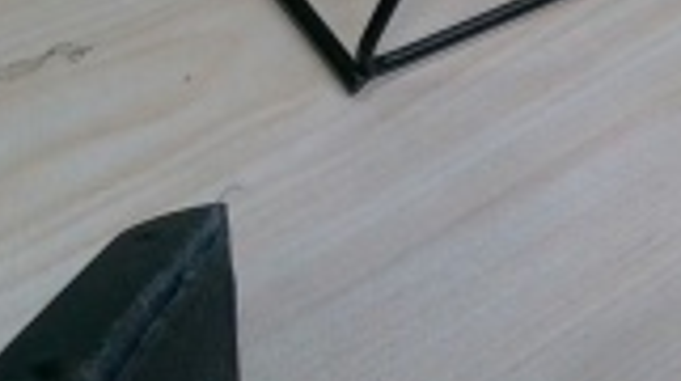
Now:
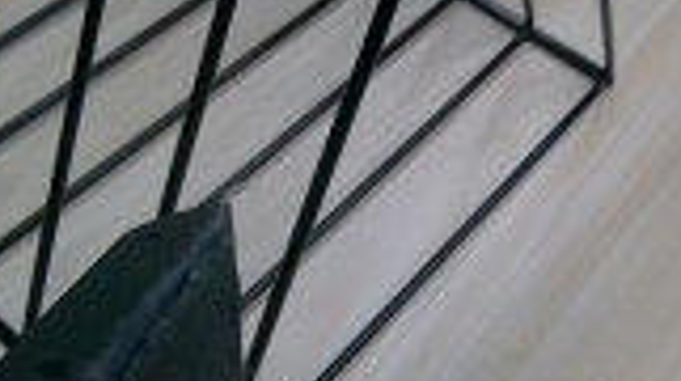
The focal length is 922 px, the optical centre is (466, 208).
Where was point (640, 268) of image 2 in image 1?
out of view
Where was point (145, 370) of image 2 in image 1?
on the gripper
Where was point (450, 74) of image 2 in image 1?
out of view
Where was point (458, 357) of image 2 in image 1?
out of view
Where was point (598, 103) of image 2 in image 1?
out of view
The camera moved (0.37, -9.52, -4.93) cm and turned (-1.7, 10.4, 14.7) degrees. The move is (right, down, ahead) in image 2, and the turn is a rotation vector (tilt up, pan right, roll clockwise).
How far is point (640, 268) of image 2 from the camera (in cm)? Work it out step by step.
Same point in image 1: out of view, so can't triangulate
Depth by eye ≈ 28.2 cm
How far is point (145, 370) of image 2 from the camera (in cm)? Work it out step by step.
Same point in image 1: it moves with the camera, so can't triangulate
Depth by eye ≈ 7.4 cm
